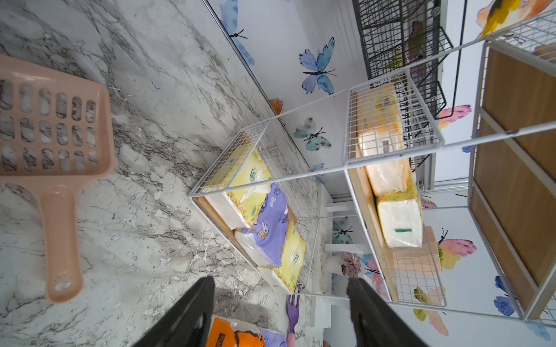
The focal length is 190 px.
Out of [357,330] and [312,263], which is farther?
[312,263]

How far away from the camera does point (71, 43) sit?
0.209 m

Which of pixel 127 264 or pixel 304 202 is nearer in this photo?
pixel 127 264

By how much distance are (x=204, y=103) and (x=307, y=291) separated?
0.563 meters

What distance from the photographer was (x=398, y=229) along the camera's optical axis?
276mm

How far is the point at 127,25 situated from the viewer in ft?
0.854

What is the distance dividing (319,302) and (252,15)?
767 millimetres

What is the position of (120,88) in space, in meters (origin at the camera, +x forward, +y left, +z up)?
(0.243, 0.199, 0.104)

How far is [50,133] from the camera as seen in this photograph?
18.2 cm

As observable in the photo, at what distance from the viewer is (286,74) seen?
20.55 inches

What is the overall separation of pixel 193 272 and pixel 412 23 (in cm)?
57.2

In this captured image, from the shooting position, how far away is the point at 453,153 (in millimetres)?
630

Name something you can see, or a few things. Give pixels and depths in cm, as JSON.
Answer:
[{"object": "peach slotted scoop", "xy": [57, 129], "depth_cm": 18.6}]

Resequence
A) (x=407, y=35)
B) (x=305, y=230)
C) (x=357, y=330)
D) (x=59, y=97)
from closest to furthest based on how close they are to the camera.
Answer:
1. (x=357, y=330)
2. (x=59, y=97)
3. (x=407, y=35)
4. (x=305, y=230)

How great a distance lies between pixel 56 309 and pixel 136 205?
0.105 metres

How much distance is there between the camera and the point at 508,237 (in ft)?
0.913

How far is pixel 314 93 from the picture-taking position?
0.553 metres

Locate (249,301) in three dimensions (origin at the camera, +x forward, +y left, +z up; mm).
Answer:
(385, 61, -230)
